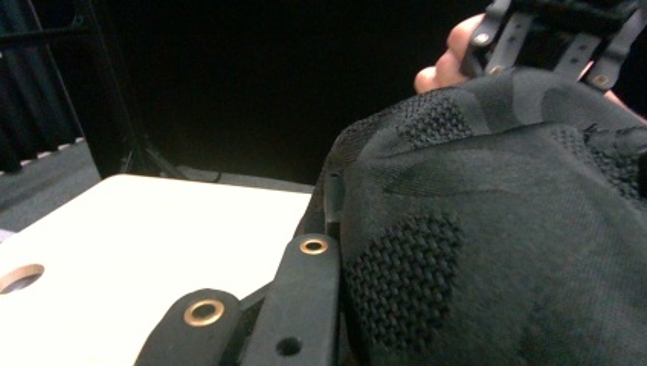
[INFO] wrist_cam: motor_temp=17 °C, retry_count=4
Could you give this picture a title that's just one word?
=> Grip
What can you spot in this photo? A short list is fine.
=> Black fabric item, gripper parts, fingers, white tabletop
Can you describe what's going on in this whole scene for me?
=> A dark fabric item with textured mesh patches fills the right side of the view, close to the camera and next to black gripper parts with brass-coloured rings. Some fingers and another black jointed device show behind it at the top right. A white tabletop with a round hole sits to the left, against a dark backdrop.
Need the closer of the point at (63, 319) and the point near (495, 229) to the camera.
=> point near (495, 229)
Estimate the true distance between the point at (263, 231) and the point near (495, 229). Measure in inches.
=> 16.7
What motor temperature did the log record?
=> 17 °C
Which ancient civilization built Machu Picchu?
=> The Inca built Machu Picchu in the 15th century.
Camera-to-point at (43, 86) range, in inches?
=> 77.4
